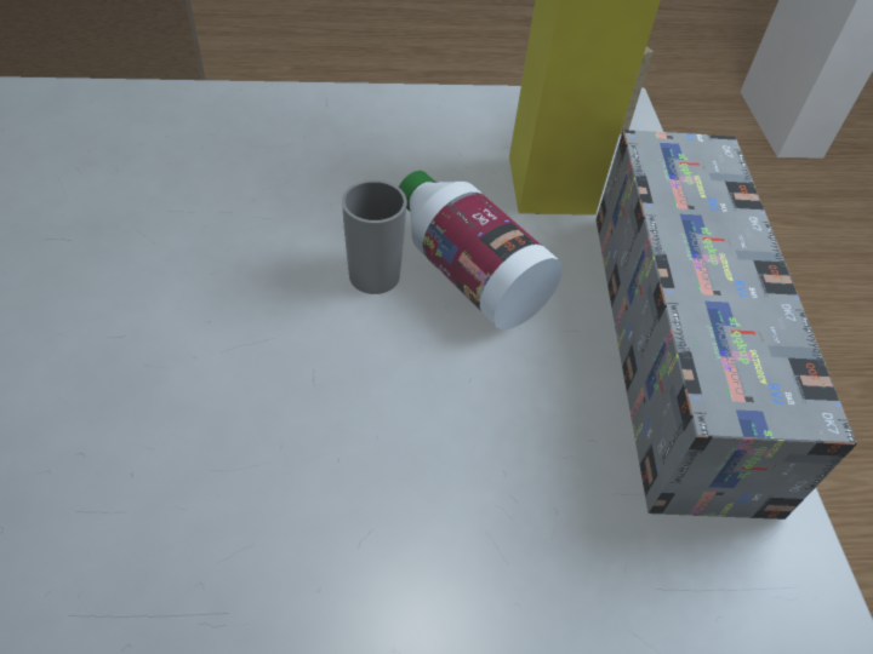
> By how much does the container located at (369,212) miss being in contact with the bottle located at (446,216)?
Approx. 0.4 inches
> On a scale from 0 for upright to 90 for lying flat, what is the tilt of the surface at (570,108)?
Approx. 0°
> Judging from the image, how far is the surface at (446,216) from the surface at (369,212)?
Approx. 2.2 inches
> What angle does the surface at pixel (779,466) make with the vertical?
Approx. 0°
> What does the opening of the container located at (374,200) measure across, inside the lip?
Approx. 1.5 inches
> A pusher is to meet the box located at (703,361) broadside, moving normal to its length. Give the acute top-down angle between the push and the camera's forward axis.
Approx. 89°
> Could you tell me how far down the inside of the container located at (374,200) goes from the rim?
Approx. 2.7 inches
